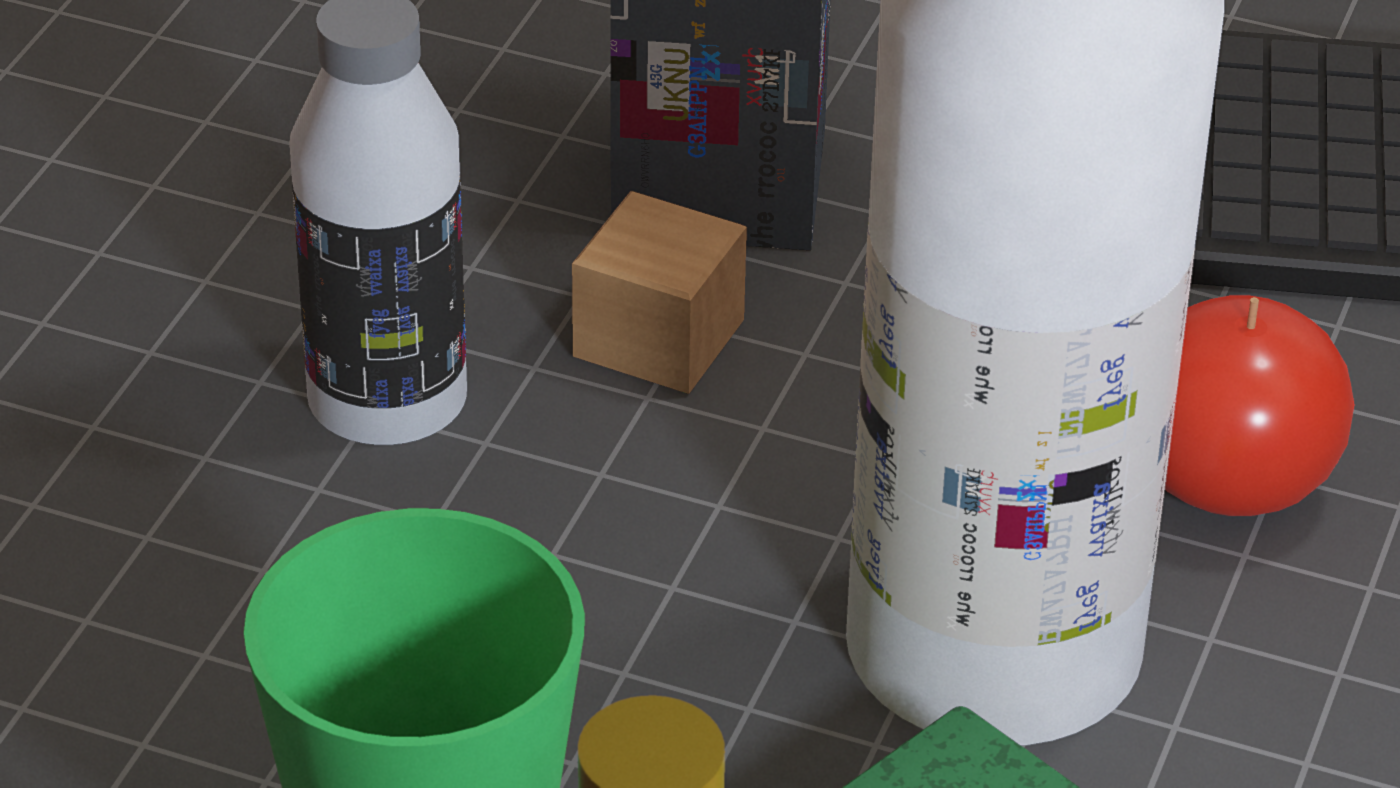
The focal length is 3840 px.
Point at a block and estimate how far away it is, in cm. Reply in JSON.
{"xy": [659, 291], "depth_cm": 119.6}
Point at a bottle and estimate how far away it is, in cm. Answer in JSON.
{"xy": [378, 231], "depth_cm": 114.4}
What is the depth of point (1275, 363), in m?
1.141
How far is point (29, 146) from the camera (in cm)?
131.3
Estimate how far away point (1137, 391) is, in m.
1.030
